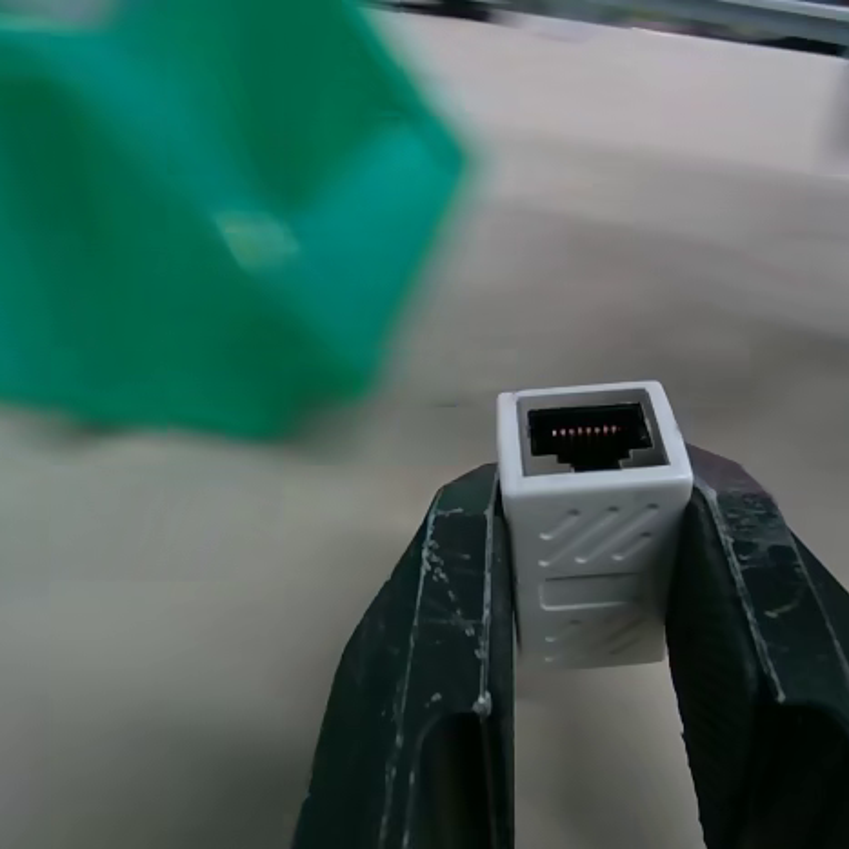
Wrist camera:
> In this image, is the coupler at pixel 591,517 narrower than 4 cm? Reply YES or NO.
YES.
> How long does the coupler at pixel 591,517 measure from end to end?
About 3.5 cm.
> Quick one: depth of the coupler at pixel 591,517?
About 7.8 cm.
